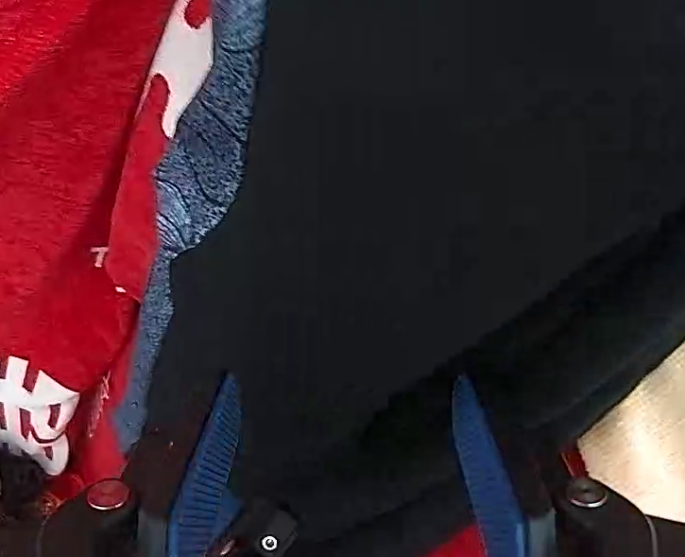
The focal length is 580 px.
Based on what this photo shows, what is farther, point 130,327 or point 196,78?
point 130,327

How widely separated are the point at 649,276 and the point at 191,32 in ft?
0.894

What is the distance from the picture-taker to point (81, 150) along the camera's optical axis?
1.143 feet

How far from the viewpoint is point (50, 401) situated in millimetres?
608

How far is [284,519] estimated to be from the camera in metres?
0.186

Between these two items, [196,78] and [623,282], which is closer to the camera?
[623,282]

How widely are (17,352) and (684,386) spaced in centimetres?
62.4

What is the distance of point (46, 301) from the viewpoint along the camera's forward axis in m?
0.495

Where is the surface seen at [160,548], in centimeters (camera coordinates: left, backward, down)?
(2.4, -7.0, 3.7)

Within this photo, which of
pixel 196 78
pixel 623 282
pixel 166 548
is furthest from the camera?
pixel 196 78

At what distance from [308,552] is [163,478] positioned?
132 millimetres

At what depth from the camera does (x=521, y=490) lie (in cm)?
7.8

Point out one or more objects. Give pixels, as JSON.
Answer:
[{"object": "pants", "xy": [548, 64]}]

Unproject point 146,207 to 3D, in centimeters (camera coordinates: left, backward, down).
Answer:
(13.4, -38.0, -4.7)

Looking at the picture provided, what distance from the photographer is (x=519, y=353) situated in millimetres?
115

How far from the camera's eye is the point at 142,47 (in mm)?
296

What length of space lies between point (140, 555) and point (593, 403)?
89 mm

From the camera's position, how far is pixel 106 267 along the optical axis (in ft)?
1.547
